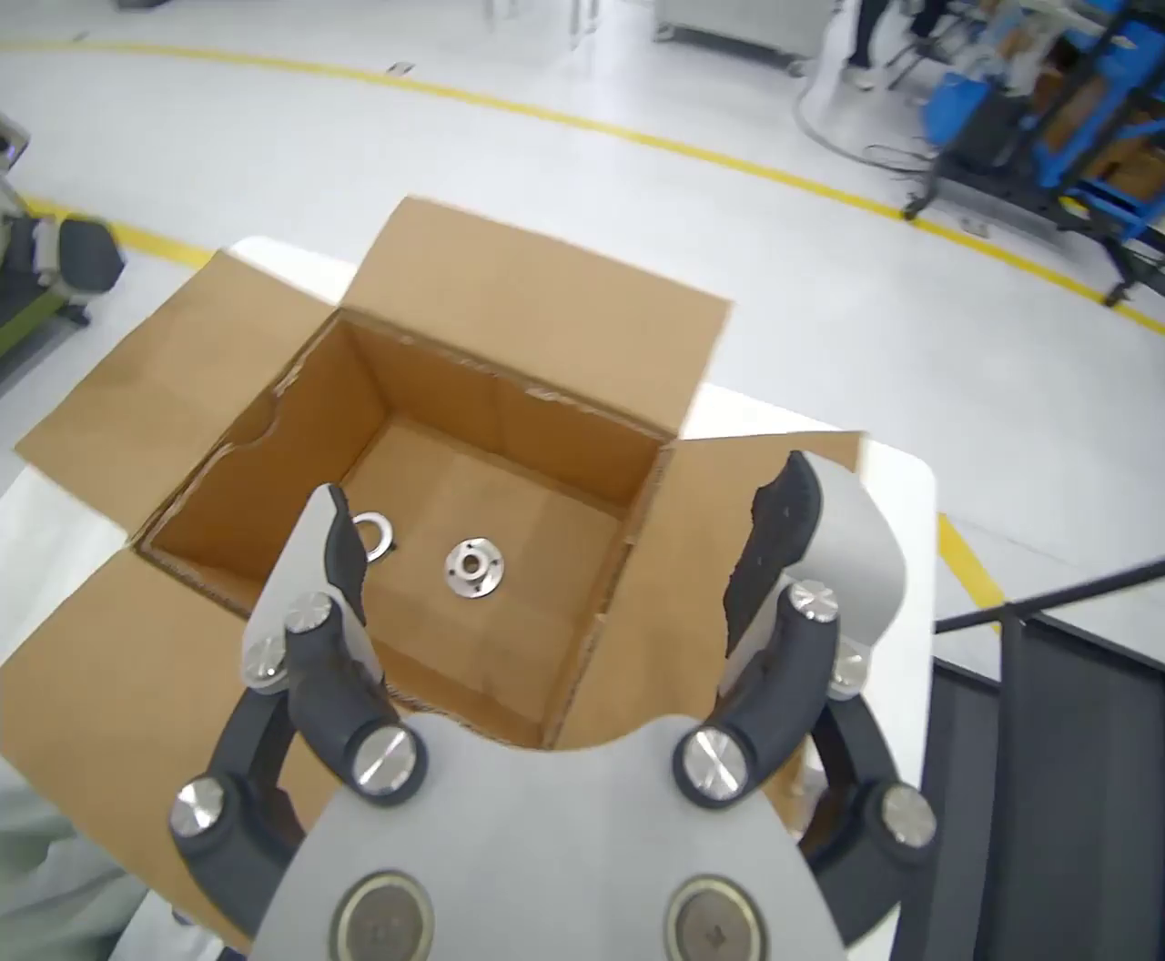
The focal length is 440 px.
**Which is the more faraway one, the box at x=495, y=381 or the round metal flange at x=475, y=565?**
The round metal flange, by depth.

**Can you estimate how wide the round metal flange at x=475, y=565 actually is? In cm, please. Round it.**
Probably around 6 cm.

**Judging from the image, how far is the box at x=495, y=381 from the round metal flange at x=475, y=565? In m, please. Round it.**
My estimate is 0.18 m.

